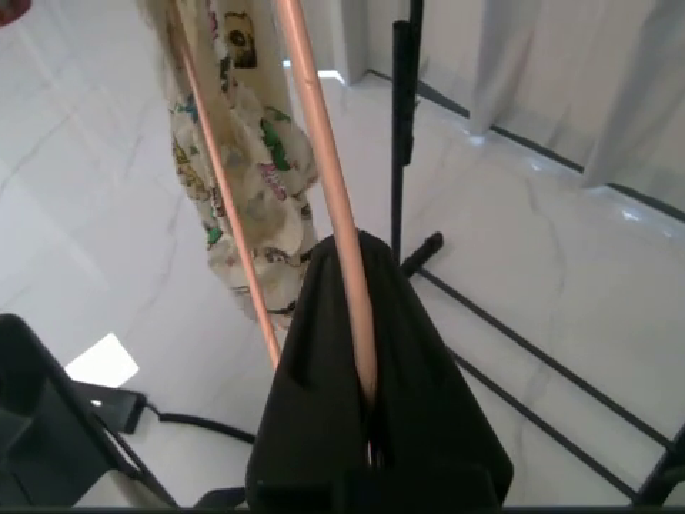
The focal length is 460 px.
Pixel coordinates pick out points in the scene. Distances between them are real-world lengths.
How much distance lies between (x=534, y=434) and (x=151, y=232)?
4.014 ft

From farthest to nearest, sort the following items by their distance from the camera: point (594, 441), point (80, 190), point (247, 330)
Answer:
point (80, 190)
point (247, 330)
point (594, 441)

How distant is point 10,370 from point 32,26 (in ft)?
8.627

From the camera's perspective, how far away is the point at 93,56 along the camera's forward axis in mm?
2057

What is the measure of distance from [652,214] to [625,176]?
5.20 inches

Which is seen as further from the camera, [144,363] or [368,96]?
[368,96]

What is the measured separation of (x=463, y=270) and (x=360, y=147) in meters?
0.578

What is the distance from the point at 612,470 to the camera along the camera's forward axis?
102.0 cm

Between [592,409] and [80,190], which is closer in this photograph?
[592,409]

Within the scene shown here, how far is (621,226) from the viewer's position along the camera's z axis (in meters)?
1.372

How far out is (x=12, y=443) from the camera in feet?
1.184

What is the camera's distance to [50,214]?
1527mm

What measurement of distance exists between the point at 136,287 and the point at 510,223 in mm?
1127

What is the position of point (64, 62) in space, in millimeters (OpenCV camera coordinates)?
(-1298, -911, 2052)

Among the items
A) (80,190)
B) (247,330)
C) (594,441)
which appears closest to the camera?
(594,441)

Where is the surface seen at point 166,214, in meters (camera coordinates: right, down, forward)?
(-0.590, -0.140, 1.501)

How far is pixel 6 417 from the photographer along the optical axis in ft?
1.205

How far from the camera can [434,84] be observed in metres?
1.688

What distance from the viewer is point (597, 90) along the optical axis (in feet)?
4.296

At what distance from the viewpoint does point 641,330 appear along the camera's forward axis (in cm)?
119.4

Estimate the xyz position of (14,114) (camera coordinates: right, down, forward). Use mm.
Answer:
(-1401, -608, 1861)

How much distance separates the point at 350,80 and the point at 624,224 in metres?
1.056

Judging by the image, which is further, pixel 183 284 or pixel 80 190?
pixel 80 190
